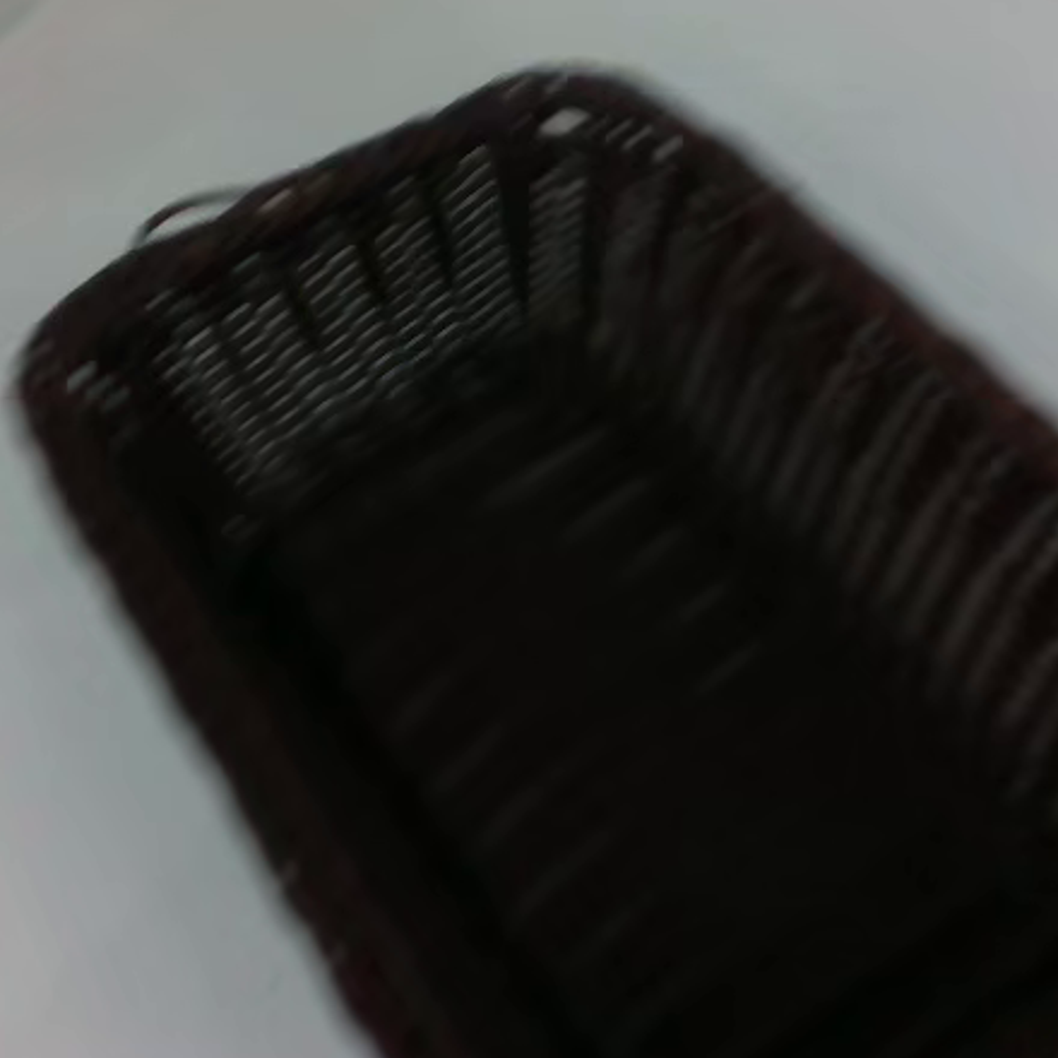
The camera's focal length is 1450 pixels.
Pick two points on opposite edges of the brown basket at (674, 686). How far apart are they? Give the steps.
Actual span ~ 19.8 cm
Edges: (275, 869), (1051, 429)
Apparent span = sqrt((1051 - 275)**2 + (869 - 429)**2) = 892 px
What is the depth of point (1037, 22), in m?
0.534
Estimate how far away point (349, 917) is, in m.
0.278
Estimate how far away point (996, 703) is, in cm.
37.5
